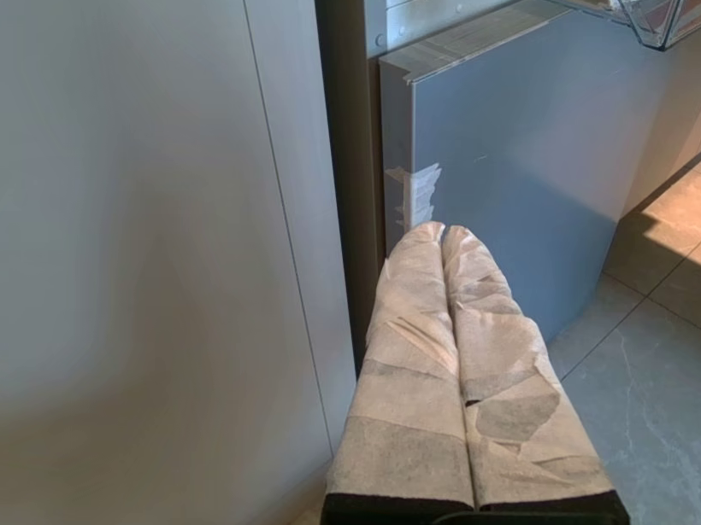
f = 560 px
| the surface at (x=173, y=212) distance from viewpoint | 18.9 inches |
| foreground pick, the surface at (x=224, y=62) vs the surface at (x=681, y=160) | the surface at (x=224, y=62) |
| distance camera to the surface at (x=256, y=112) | 19.2 inches |
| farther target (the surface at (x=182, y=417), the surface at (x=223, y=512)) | the surface at (x=223, y=512) |
